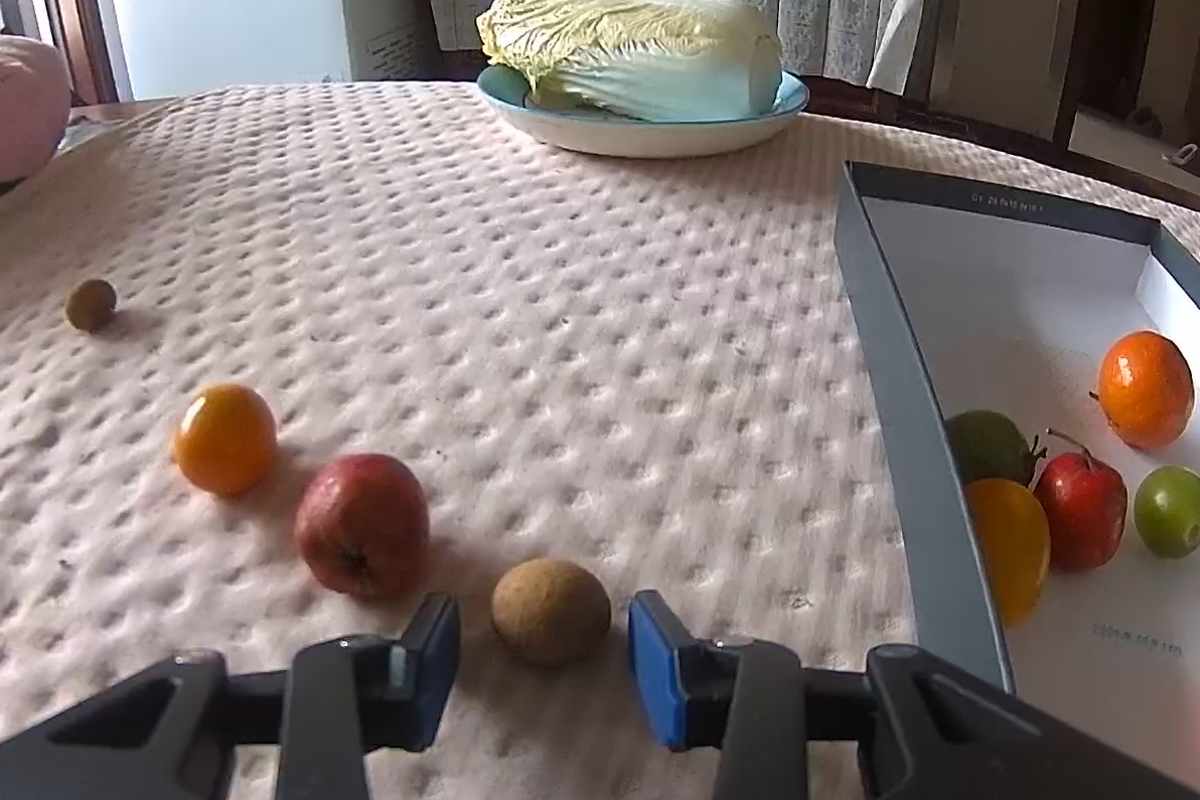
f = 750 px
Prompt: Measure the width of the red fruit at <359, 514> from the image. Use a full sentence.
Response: The physical width of the red fruit at <359, 514> comes out to 33 mm.

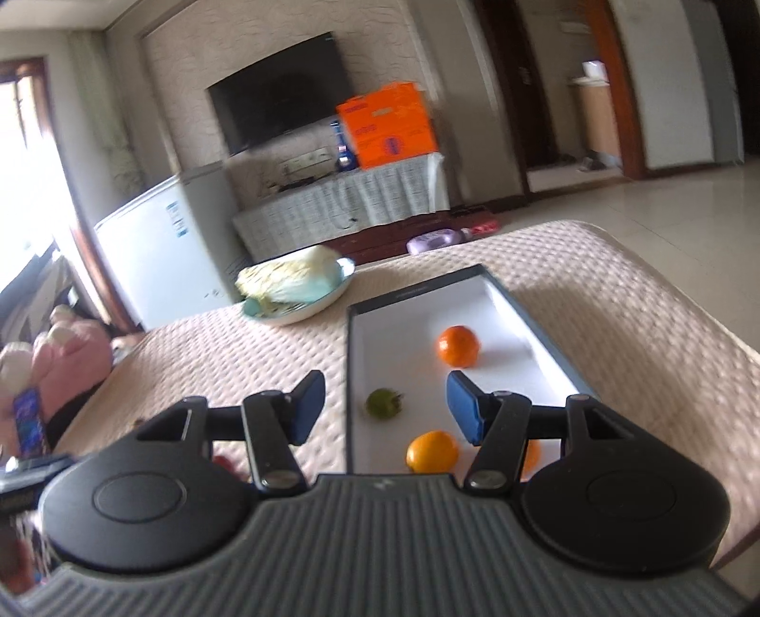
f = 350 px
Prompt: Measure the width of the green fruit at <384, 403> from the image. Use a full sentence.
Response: The physical width of the green fruit at <384, 403> comes out to 31 mm.

